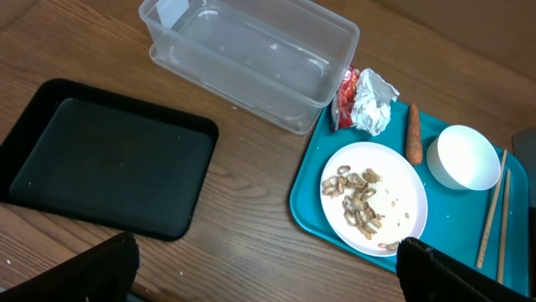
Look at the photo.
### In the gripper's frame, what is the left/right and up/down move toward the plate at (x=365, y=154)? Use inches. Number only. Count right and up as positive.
[+6.6, -5.5]

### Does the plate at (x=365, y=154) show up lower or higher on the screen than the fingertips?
higher

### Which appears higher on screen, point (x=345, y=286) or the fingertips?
the fingertips

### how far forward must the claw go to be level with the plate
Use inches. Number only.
13.8

